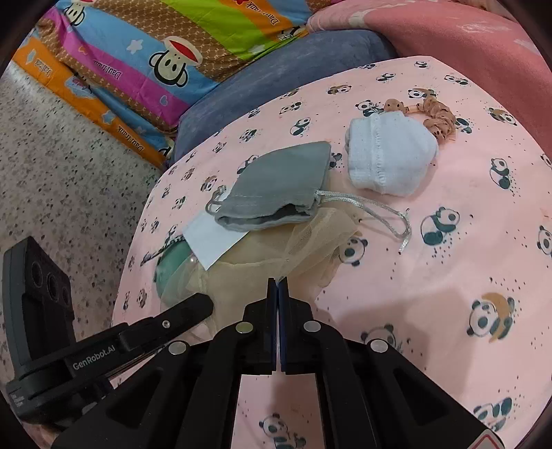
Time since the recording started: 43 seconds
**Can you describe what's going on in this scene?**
A black gripper reaches over a bed covered in a pink sheet printed with cartoon pandas. Several small items lie on the sheet, including a grey folded cloth with string loops, a white bundle and a brown twisted ring. Colourful patterned fabric and a speckled grey surface are visible at the upper left.

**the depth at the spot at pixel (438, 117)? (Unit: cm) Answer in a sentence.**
The spot at pixel (438, 117) appears at a camera distance of 12.7 centimetres.

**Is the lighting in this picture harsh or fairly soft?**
The lighting is fairly soft, with gentle shadows on the sheet.

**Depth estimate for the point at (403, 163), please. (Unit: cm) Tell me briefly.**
The point at (403, 163) is at a depth of 11.0 centimetres.

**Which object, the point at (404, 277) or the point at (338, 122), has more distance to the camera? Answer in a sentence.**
Between the point at (404, 277) and the point at (338, 122), the one lying at greater depth is the point at (338, 122).

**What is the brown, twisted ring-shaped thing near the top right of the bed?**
A hair tie or scrunchie

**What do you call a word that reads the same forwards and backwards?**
A word that reads the same in both directions is called a palindrome.

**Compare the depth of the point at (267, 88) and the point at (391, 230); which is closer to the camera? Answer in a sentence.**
Of the point at (267, 88) and the point at (391, 230), the one in front from the camera's view is the point at (391, 230).

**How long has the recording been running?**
The recording has been running for 43 seconds.

